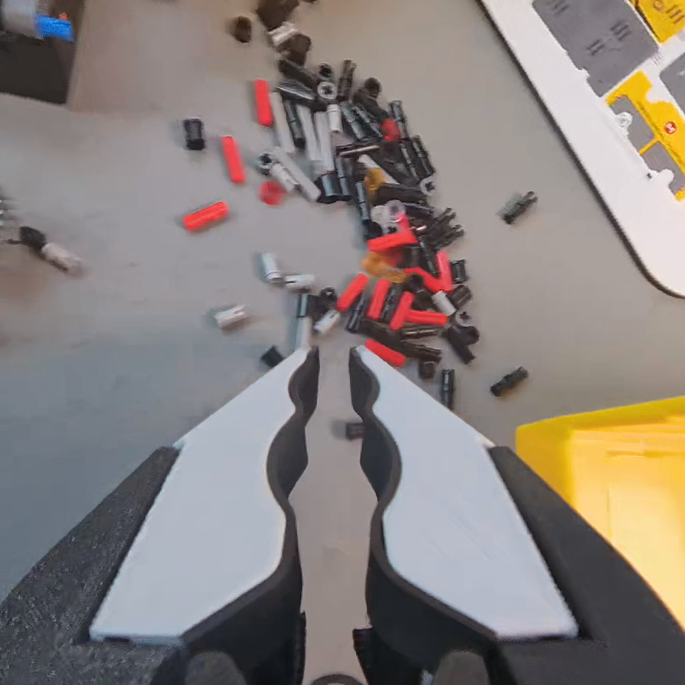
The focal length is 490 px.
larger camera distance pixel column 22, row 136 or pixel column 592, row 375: pixel column 592, row 375
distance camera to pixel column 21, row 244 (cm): 16.3
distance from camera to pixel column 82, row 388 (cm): 15.8
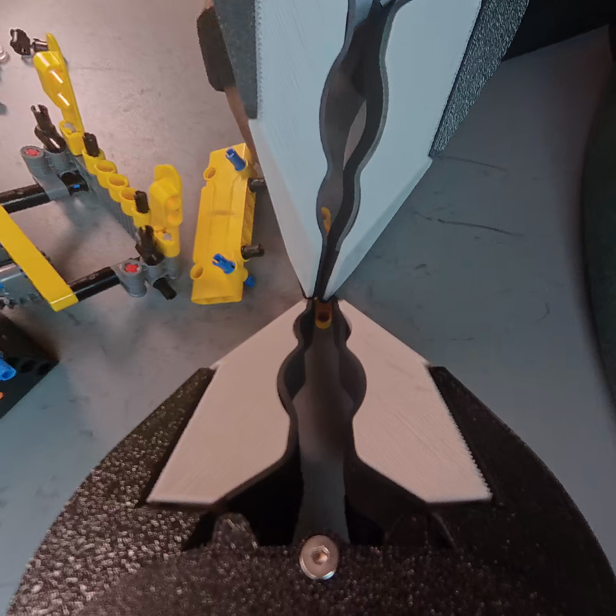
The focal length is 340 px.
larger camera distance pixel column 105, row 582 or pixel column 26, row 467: pixel column 26, row 467
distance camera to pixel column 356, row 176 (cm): 11.7
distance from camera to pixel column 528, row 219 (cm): 17.2
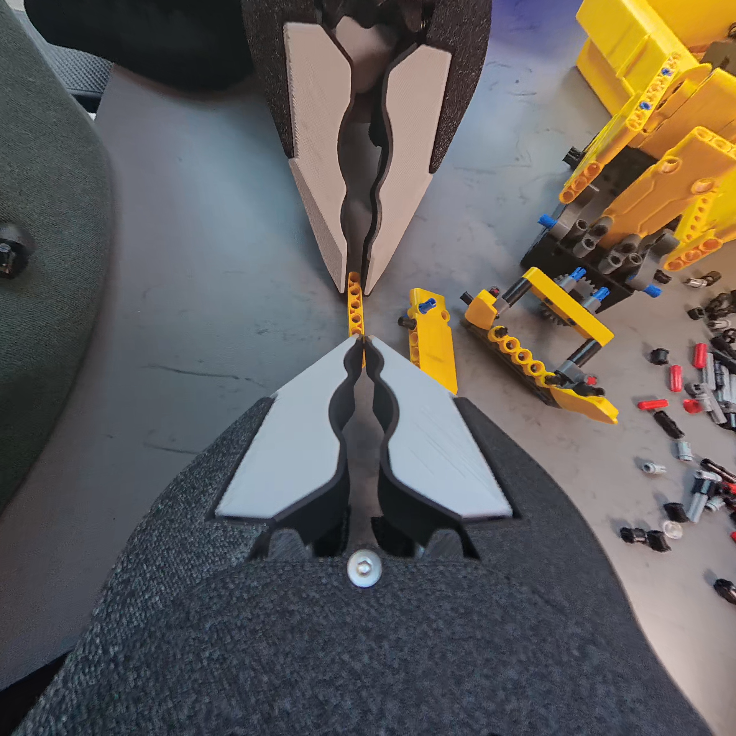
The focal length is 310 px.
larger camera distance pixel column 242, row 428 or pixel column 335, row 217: pixel column 335, row 217
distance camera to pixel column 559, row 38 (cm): 26.5
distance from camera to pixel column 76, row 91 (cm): 20.5
